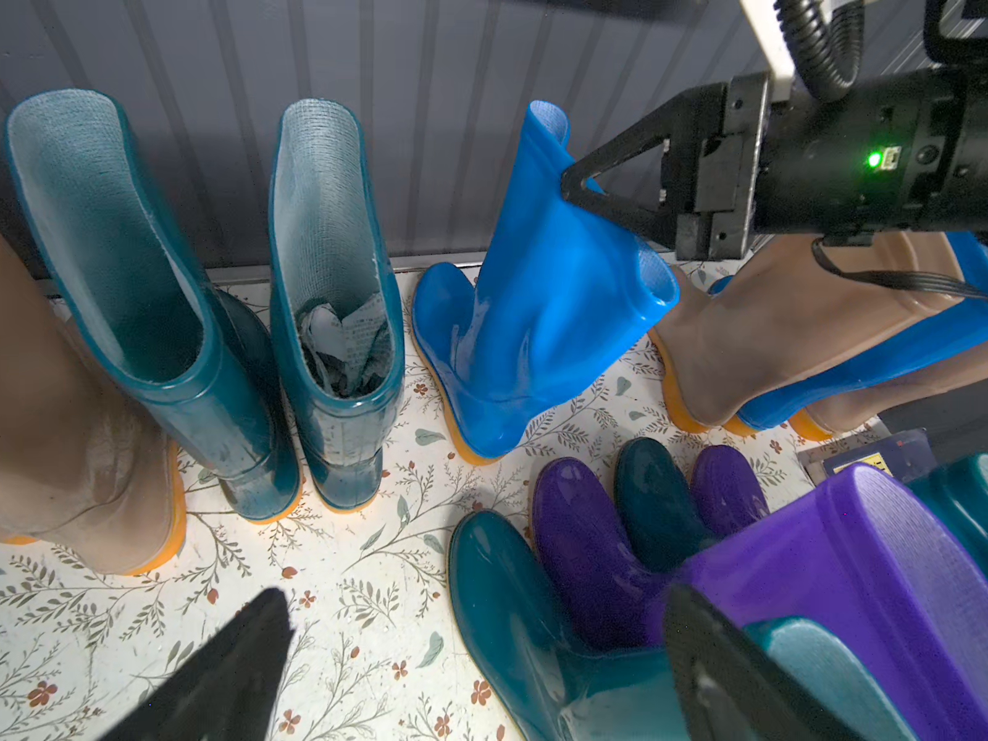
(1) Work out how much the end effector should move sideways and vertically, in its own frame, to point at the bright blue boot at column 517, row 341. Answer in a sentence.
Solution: Move the gripper 3.3 cm to the right and 3.5 cm down.
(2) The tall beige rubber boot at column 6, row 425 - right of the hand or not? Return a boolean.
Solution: False
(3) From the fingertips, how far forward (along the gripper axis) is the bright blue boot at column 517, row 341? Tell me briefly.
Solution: 22.4 cm ahead.
